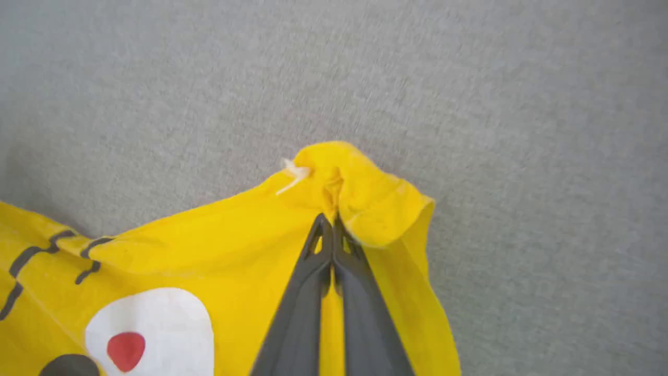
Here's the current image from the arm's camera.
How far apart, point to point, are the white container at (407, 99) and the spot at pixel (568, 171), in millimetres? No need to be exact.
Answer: Can't see any white container
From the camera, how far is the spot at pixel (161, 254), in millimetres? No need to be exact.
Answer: 151 mm
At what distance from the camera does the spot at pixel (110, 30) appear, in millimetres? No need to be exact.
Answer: 202 mm
